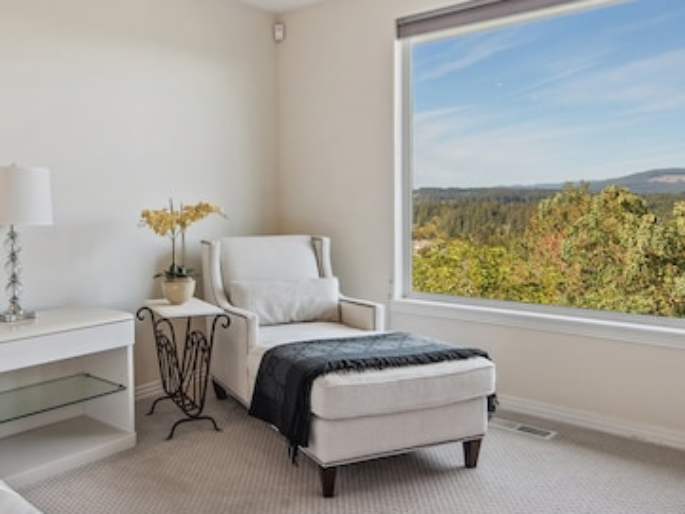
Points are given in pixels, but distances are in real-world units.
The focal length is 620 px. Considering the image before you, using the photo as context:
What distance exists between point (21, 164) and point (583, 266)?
3.00 meters

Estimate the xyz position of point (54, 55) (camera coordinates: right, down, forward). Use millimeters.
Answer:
(-1479, -1036, 3015)

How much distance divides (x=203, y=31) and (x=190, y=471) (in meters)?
2.68

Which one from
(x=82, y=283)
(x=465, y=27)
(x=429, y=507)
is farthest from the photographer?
(x=465, y=27)

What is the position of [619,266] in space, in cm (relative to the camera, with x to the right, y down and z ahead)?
(141, 5, 352)

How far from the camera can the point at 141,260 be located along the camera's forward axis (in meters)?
3.51

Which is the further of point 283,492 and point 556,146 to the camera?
point 556,146

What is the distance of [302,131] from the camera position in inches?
173

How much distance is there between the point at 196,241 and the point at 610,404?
2.45m

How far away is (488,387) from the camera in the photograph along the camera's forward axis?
2.83 meters

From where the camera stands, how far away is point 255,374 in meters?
2.99

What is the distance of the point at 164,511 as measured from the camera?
2.30 m

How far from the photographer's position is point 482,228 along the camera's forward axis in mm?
3962

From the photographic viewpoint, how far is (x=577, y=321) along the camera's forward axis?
11.5ft

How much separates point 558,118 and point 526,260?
81 centimetres

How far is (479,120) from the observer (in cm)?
395

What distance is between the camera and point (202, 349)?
11.1 ft

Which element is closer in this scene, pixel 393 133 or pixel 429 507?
pixel 429 507

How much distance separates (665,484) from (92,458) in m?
2.45

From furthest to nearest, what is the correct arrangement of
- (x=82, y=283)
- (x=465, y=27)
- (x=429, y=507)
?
1. (x=465, y=27)
2. (x=82, y=283)
3. (x=429, y=507)

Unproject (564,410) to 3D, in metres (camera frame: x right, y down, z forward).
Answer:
(1.15, 0.82, 3.55)

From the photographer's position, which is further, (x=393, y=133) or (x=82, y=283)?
(x=393, y=133)

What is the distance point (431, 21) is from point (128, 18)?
1.81 meters
